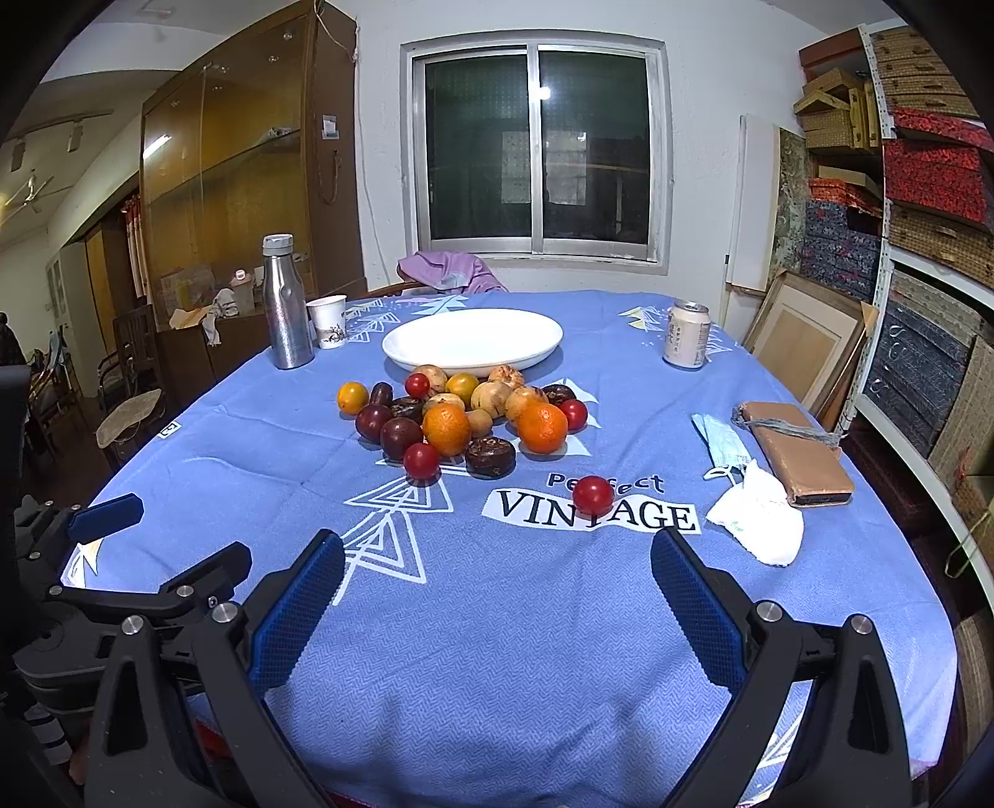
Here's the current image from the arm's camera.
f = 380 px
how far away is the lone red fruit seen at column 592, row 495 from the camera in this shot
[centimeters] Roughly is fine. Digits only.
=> 27
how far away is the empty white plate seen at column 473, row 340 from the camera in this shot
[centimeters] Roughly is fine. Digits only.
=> 59
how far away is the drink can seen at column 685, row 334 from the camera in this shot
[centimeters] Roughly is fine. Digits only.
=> 48
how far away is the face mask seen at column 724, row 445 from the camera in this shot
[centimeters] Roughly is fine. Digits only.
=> 33
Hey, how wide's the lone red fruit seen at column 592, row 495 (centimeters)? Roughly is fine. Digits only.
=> 3
